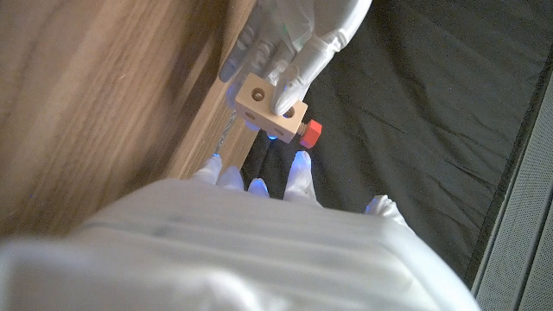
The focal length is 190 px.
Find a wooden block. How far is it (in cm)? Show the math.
Location: (254, 96)
Opposite edges: (239, 91), (298, 125)
Size in pixels = √((298 − 239)² + (125 − 91)²) = 68 px
Physical size ≈ 6.1 cm
Distance = focal length × physical size / size in pixels = 190 × 6.1 / 68 = 17.0 cm
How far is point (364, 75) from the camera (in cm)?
67.1
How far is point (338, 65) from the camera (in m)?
0.673
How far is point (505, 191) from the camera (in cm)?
64.2
